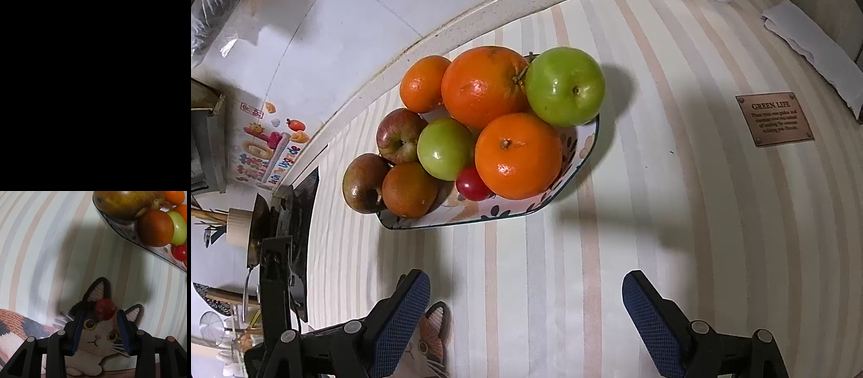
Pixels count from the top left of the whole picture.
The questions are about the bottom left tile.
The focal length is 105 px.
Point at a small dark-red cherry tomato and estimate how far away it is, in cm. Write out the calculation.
Pixel: (105, 309)
Edge pixels: (96, 315), (113, 302)
Span in pixels = √((113 − 96)² + (315 − 302)²) = 21 px
Real span ≈ 2.7 cm
Depth = focal length × real span / span in pixels = 105 × 2.7 / 21 = 13.5 cm
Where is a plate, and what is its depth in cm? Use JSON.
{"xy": [126, 235], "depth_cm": 11.6}
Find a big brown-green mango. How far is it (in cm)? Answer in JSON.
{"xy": [122, 196], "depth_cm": 6.5}
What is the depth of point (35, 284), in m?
0.11
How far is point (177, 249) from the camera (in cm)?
12.9
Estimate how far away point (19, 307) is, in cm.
10.7
